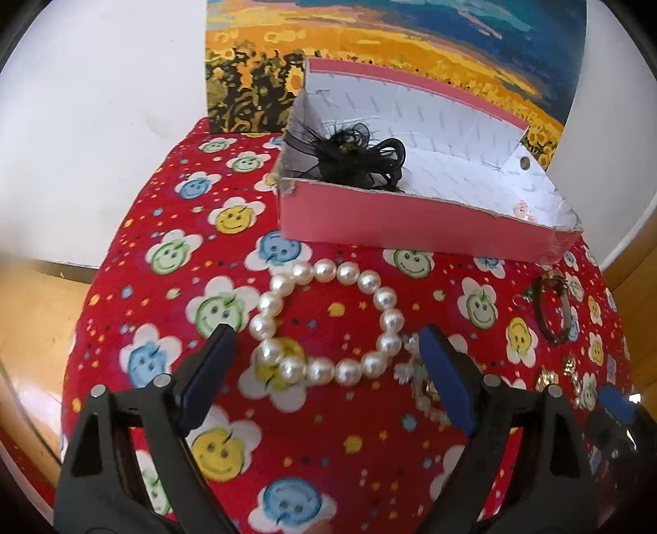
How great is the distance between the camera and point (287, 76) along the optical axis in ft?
0.68

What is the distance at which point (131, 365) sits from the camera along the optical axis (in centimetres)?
9.9

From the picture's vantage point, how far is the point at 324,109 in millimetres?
229

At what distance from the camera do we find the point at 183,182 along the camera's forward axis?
7.39 inches

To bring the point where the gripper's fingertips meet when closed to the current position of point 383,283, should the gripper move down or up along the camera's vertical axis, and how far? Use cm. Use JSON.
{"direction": "up", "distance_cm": 2.3}

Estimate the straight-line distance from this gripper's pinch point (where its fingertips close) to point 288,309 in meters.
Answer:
0.02

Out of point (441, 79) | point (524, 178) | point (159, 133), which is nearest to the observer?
point (441, 79)

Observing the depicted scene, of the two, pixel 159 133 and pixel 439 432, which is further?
pixel 159 133

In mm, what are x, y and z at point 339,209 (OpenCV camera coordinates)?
(8, -29, 135)

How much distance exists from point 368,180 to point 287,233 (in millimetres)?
63

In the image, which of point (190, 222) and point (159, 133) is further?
point (159, 133)

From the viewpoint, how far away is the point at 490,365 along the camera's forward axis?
121 mm

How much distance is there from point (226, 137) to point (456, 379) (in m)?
0.29

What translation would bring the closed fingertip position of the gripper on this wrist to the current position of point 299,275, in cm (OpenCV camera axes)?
(-1.3, -2.8, 0.7)

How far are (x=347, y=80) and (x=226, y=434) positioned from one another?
0.29 meters

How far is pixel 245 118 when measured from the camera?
0.24m

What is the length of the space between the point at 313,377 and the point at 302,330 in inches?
1.04

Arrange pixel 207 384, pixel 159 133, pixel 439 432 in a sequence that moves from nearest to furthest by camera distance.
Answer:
1. pixel 207 384
2. pixel 439 432
3. pixel 159 133

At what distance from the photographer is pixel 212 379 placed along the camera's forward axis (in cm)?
8.0

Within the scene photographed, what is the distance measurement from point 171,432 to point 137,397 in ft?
0.07

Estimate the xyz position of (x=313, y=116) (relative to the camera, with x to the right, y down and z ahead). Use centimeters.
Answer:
(-1.2, -15.5, 23.7)

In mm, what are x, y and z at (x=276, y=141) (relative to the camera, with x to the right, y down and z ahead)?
(-50, -128, 240)

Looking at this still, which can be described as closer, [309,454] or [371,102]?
[309,454]

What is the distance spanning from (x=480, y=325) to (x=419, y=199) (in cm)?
9.0

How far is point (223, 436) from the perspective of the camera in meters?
0.09

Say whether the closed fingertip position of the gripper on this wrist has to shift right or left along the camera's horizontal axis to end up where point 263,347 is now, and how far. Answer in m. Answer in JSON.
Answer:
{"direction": "left", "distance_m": 0.028}

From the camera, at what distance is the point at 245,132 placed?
0.826ft
